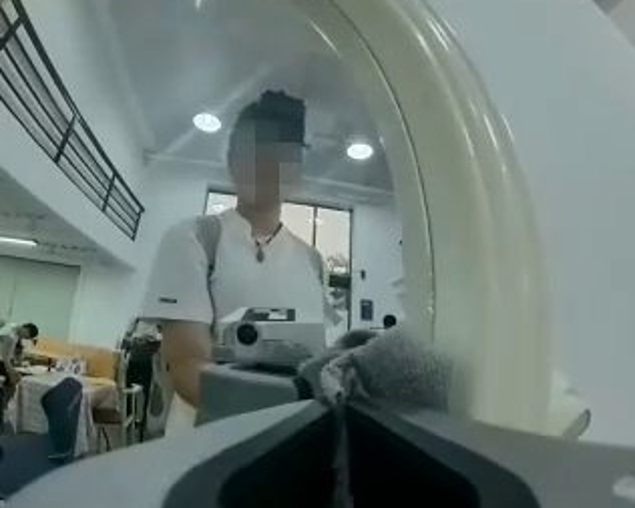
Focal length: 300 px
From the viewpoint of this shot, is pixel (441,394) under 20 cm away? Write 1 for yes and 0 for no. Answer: 1
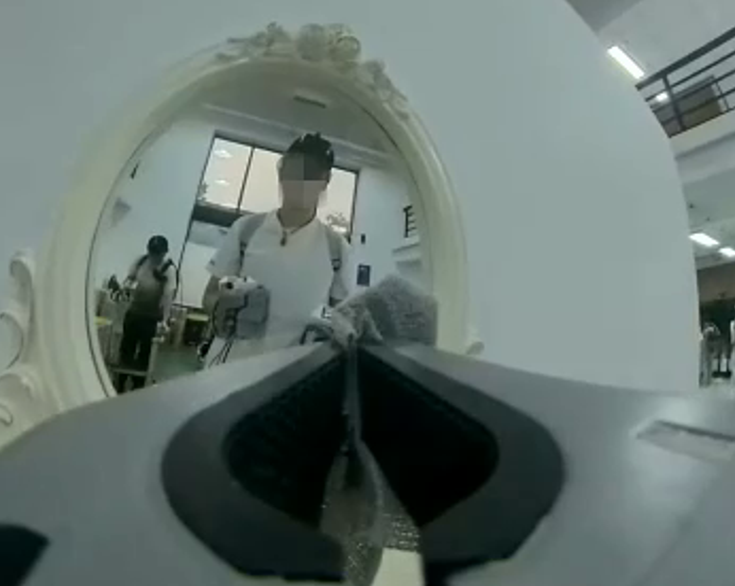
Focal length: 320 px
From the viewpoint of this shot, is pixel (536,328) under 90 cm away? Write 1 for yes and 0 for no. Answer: 1
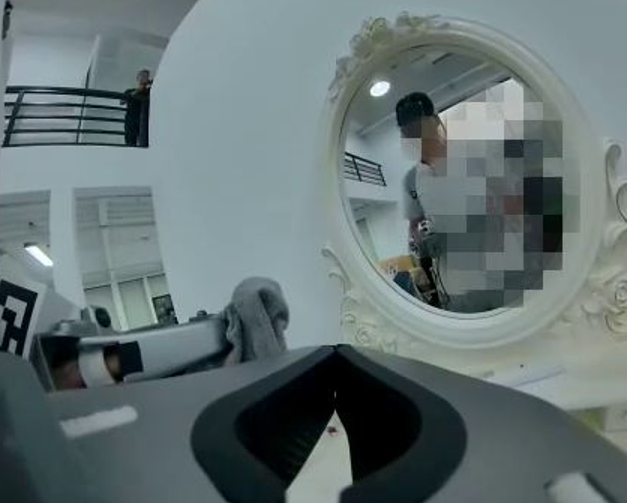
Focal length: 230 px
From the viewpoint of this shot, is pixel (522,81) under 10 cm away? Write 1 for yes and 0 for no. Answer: 0
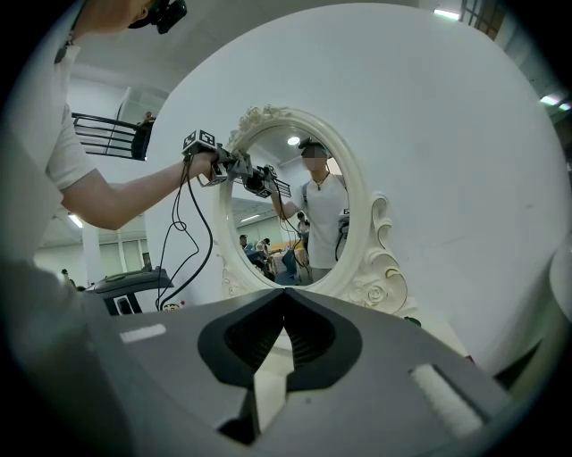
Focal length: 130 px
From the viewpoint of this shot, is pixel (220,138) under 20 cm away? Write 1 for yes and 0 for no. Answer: 0
